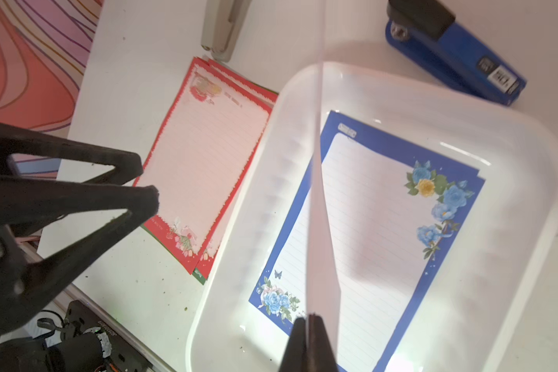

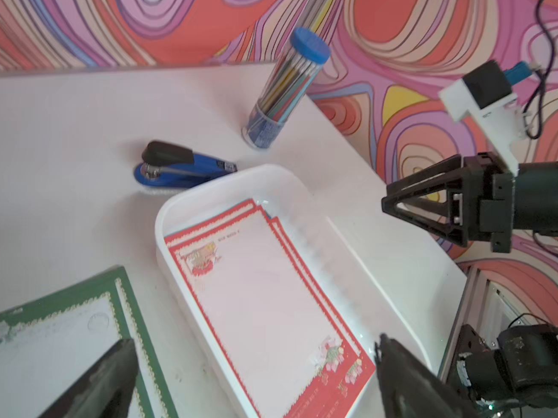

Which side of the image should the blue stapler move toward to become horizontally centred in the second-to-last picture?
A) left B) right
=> A
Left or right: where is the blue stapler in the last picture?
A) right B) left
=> B
